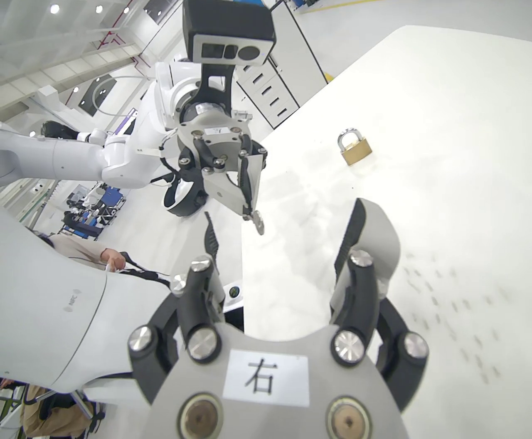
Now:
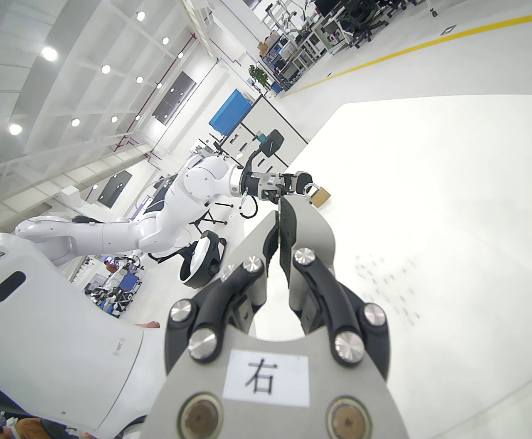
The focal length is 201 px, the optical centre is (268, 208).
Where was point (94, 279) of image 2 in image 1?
[77, 189]
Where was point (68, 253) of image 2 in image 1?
[11, 172]
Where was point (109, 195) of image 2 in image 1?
[91, 101]
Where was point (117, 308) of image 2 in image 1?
[100, 221]
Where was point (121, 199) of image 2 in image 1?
[105, 108]
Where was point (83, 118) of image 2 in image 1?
[63, 4]
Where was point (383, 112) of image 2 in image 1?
[472, 48]
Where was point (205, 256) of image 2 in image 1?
[191, 187]
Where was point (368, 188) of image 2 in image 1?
[439, 154]
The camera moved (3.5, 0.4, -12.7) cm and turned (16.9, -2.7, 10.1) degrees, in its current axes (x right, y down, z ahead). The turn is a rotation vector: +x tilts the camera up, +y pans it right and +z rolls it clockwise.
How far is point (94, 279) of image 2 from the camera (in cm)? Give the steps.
Match in image 1: (77, 189)
Lens distortion: too large to triangulate
Depth by eye ≈ 401.6 cm
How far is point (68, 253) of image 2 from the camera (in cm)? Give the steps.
Match in image 1: (11, 172)
Lens distortion: too large to triangulate
Depth by eye ≈ 49.0 cm
